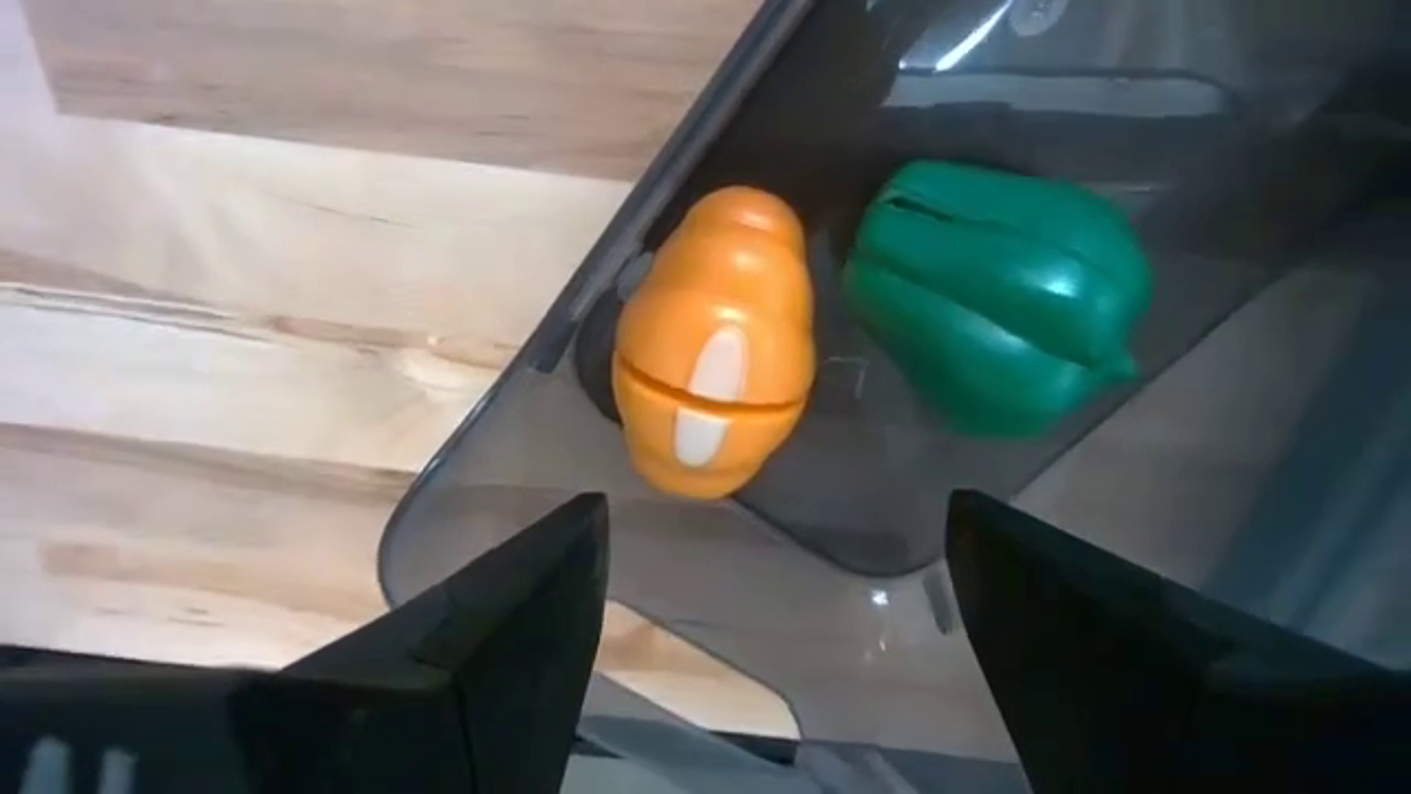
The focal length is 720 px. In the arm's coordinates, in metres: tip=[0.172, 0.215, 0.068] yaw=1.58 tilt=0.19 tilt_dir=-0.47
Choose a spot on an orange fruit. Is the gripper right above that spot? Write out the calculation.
Orange fruit: pixel (711, 342)
Spot straight below the gripper: (789, 383)
Gap right in the picture ≈ -0.016 m
Gap up in the picture ≈ 0.010 m
Picture right, in the arm's axes = (cos(yaw), sin(yaw)) = (cos(1.58), sin(1.58)) = (-0.009, 1.000)
Picture up, in the arm's axes = (-sin(yaw), cos(yaw)) = (-1.000, -0.009)
Move = gap right × picture right + gap up × picture up = -0.016 × (-0.009, 1.000) + 0.010 × (-1.000, -0.009) = (-0.010, -0.016) m
New position = tip + move = (0.172, 0.215) + (-0.010, -0.016) = (0.162, 0.199) m
Distance to move = √((-0.010)² + (-0.016)²) = 0.019 m
Lined up (within 0.02 m)? 0.019 < 0.02, so yes
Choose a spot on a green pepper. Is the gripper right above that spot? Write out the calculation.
Green pepper: pixel (997, 292)
Spot straight below the gripper: (789, 383)
Gap right in the picture ≈ 0.035 m
Gap up in the picture ≈ 0.025 m
Picture right, in the arm's axes = (cos(yaw), sin(yaw)) = (cos(1.58), sin(1.58)) = (-0.009, 1.000)
Picture up, in the arm's axes = (-sin(yaw), cos(yaw)) = (-1.000, -0.009)
Move = gap right × picture right + gap up × picture up = 0.035 × (-0.009, 1.000) + 0.025 × (-1.000, -0.009) = (-0.025, 0.035) m
New position = tip + move = (0.172, 0.215) + (-0.025, 0.035) = (0.147, 0.250) m
Distance to move = √((-0.025)² + 0.035²) = 0.043 m
Lined up (within 0.02 m)? 0.043 ≥ 0.02, so no
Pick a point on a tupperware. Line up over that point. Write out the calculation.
Tupperware: pixel (508, 451)
Spot straight below the gripper: (789, 383)
Gap right in the picture ≈ -0.075 m
Gap up in the picture ≈ -0.041 m
Picture right, in the arm's axes = (cos(yaw), sin(yaw)) = (cos(1.58), sin(1.58)) = (-0.009, 1.000)
Picture up, in the arm's axes = (-sin(yaw), cos(yaw)) = (-1.000, -0.009)
Move = gap right × picture right + gap up × picture up = -0.075 × (-0.009, 1.000) + (-0.041) × (-1.000, -0.009) = (0.042, -0.075) m
New position = tip + move = (0.172, 0.215) + (0.042, -0.075) = (0.214, 0.140) m
Distance to move = √(0.042² + (-0.075)²) = 0.086 m
Lined up before moving (within 0.02 m)? 0.086 ≥ 0.02, so no
